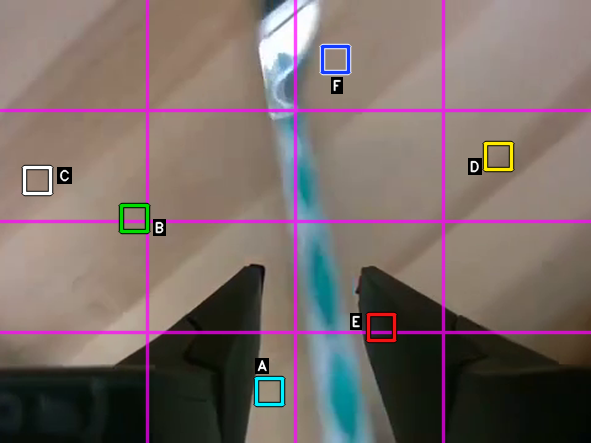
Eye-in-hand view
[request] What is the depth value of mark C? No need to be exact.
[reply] 13 centimetres.
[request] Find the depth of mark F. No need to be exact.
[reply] 13 centimetres.
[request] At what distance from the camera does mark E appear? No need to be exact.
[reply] 9 centimetres.
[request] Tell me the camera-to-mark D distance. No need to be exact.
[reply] 13 centimetres.
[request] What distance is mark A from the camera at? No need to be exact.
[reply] 13 centimetres.
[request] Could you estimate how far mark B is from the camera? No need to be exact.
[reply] 13 centimetres.
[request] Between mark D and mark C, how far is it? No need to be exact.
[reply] 15 centimetres.
